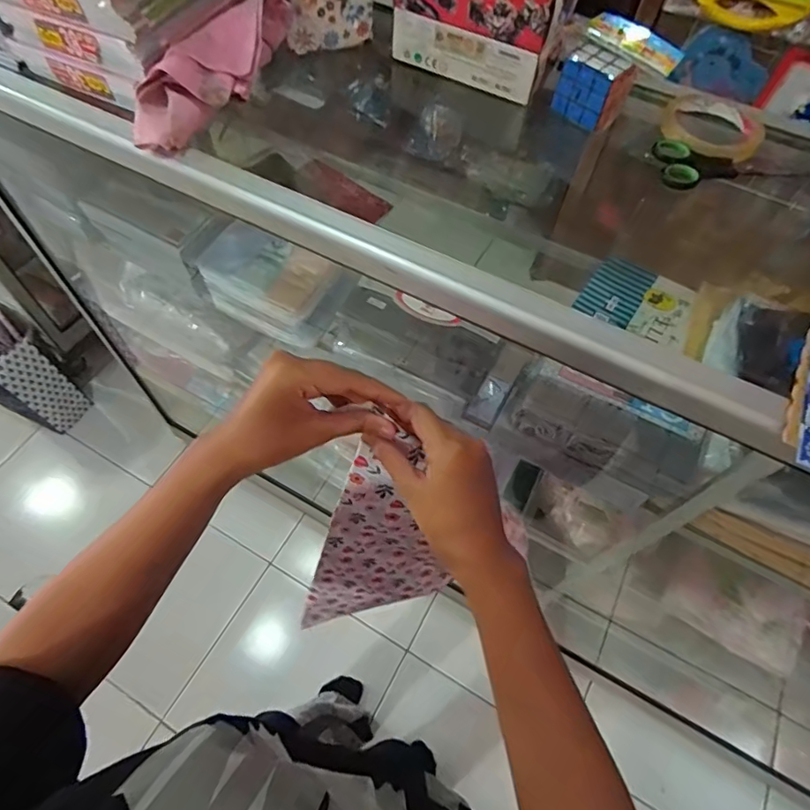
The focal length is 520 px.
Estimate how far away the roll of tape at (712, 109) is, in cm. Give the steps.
Opposite edges: (662, 112), (763, 142)
Actual span: about 10.5 cm
Span in pixels = sqrt((763 - 662)^2 + (142 - 112)^2) = 105 px
Depth = focal length * actual span / span in pixels = 520 * 10.5 / 105 = 52.0 cm
